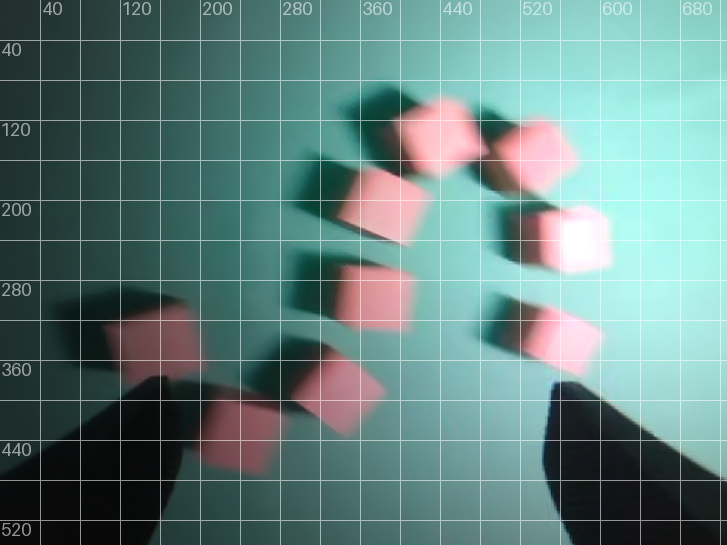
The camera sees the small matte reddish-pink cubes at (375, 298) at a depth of 27 centimetres.
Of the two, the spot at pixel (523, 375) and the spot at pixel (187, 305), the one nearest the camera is the spot at pixel (187, 305).
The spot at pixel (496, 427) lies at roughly 34 centimetres from the camera.
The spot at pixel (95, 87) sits 26 centimetres from the camera.
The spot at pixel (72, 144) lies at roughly 25 centimetres from the camera.
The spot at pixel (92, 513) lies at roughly 8 centimetres from the camera.
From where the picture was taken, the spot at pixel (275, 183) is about 28 centimetres away.
